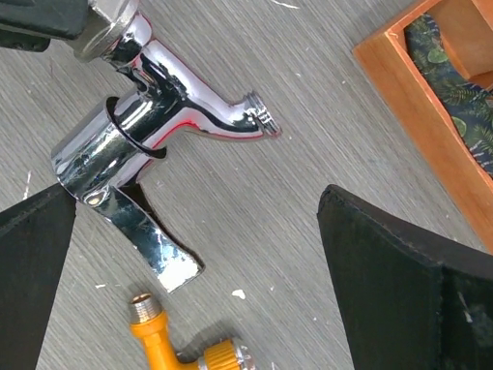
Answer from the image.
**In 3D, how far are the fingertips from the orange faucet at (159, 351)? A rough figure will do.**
roughly 7 inches

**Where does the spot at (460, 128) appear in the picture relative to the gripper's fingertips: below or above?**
above

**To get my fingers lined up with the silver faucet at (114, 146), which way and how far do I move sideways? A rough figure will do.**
1 inch to the left

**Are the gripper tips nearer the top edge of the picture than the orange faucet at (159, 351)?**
yes

